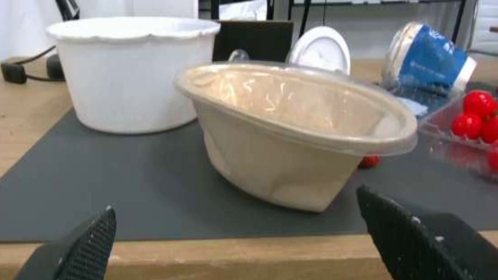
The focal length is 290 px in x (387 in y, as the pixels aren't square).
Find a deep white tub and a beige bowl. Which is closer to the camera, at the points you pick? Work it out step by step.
Deep white tub: pixel (129, 70), depth ≈ 32.4 cm
Beige bowl: pixel (294, 133), depth ≈ 18.2 cm
Comparison: 18.2 < 32.4
Closer to the camera: beige bowl
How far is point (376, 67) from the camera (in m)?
0.713
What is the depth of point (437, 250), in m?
0.077
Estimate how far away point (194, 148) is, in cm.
33.8
